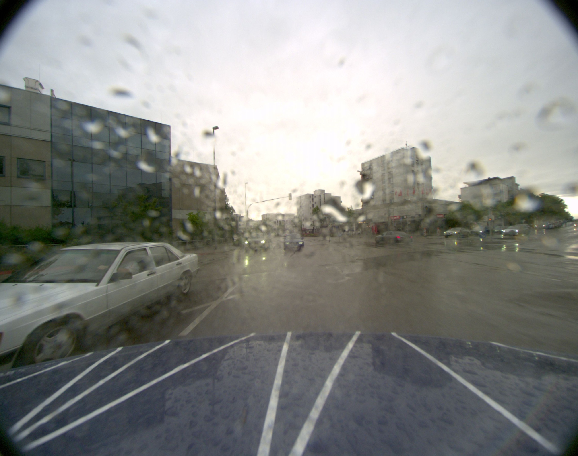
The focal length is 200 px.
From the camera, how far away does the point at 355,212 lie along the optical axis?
203 feet

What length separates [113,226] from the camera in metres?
22.1

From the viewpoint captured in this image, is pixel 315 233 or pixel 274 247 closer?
pixel 274 247

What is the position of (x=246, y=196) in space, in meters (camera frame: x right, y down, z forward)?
(-9.22, -7.23, 43.02)

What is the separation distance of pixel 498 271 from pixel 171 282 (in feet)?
37.8

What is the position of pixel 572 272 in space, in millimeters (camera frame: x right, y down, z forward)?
(11362, 1694, 8154)

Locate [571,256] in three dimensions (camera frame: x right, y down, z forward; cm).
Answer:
(1710, 162, 1233)

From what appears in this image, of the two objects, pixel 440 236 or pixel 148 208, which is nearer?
pixel 148 208

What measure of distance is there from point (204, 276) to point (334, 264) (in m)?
6.02

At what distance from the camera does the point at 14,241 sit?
1475cm

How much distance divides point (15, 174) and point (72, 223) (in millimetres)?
5673

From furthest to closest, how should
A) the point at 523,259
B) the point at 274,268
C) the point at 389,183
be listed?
the point at 389,183, the point at 523,259, the point at 274,268

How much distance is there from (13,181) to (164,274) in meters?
26.8

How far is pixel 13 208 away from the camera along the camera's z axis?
716 inches

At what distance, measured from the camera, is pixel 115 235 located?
72.7 ft

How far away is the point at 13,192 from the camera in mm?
18215

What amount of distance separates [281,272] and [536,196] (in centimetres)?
9929

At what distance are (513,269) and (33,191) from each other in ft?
116

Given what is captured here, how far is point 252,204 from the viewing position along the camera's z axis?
88.1ft

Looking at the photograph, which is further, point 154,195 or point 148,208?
point 154,195

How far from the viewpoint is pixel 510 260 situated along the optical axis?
1092cm

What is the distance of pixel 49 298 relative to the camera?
267cm

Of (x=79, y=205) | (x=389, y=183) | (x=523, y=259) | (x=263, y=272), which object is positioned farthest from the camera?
(x=389, y=183)
